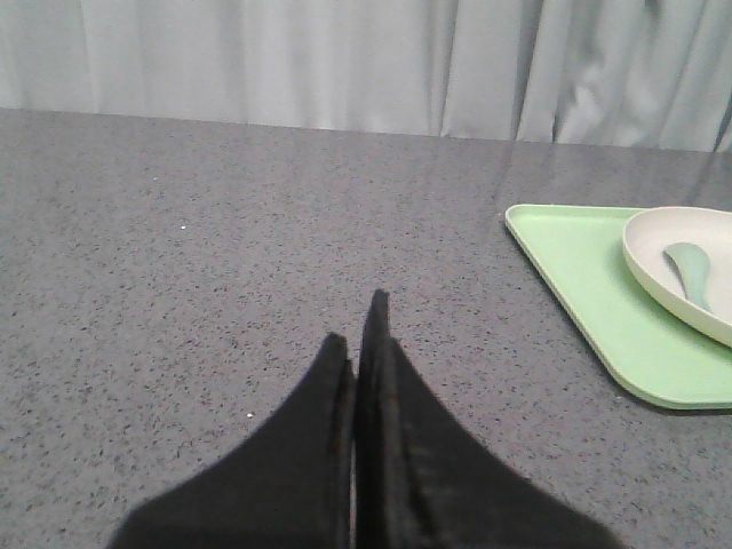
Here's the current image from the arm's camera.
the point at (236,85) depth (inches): 28.0
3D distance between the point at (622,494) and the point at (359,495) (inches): 10.1
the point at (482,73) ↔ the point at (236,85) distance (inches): 12.4
